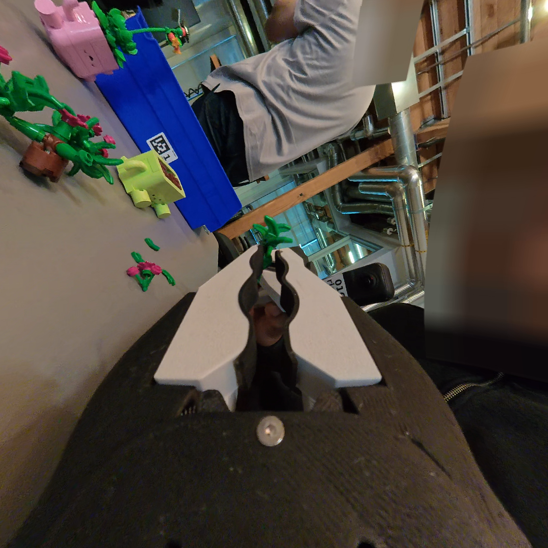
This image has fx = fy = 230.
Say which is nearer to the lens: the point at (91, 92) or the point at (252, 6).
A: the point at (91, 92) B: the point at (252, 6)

A

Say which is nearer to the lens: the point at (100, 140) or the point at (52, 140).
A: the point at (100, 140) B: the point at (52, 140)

B

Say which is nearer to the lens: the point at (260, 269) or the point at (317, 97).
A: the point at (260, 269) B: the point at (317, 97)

A

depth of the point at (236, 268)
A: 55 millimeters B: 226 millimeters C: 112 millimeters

C

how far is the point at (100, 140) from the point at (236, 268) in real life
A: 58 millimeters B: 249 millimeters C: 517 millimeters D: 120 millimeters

B

